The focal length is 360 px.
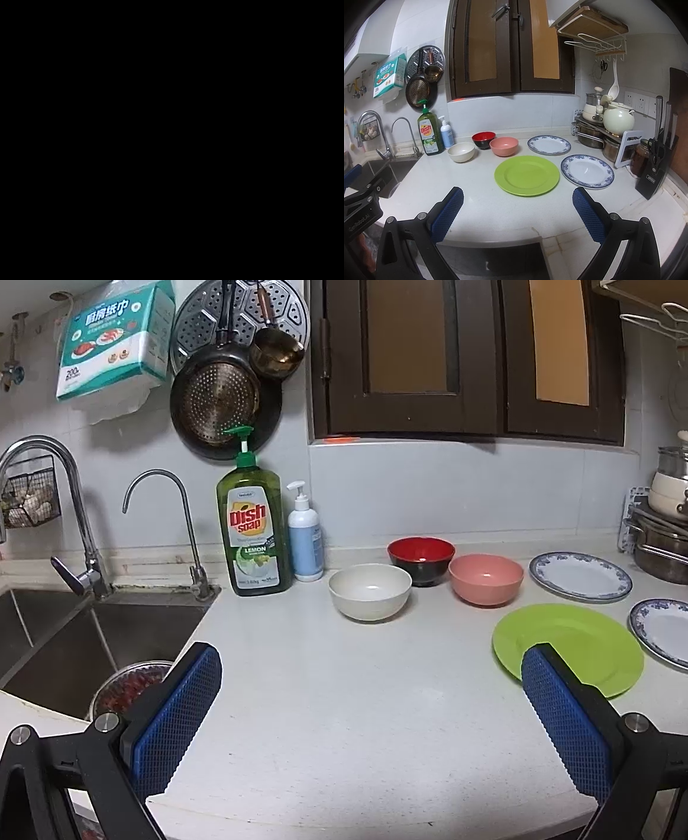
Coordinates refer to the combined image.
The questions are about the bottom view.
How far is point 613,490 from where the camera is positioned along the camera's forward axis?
0.657 m

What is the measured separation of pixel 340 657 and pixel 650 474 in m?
0.828

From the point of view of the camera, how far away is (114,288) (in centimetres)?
50.3

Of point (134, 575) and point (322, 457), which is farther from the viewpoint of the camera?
point (134, 575)

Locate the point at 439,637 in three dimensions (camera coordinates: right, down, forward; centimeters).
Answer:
(13.2, 10.9, 48.9)

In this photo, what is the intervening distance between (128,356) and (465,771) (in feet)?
2.442

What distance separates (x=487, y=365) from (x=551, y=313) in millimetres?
298

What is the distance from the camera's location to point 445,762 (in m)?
0.295

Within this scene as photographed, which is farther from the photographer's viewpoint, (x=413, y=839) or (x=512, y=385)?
(x=512, y=385)

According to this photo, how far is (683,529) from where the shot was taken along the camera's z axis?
47.3cm

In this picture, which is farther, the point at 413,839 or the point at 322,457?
the point at 322,457

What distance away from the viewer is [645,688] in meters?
0.313

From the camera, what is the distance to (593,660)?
380 millimetres

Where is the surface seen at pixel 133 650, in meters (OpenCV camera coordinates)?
(-0.466, 0.201, 0.689)

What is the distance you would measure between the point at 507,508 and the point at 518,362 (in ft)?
1.045

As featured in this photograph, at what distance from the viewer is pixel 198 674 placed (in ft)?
0.316

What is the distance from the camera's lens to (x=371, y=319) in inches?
24.07
